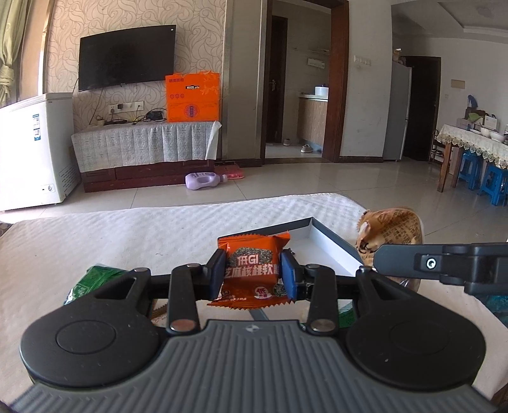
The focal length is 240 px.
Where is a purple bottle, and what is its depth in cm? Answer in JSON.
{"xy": [205, 181], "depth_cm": 181.5}
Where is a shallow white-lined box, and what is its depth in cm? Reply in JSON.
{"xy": [330, 246], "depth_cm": 37.1}
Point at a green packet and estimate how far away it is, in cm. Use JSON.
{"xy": [92, 281], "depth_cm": 19.4}
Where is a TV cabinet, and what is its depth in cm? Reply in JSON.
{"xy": [143, 149], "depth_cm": 168.8}
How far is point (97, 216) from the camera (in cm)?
45.2
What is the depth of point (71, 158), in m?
1.603
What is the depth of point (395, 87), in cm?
266.8
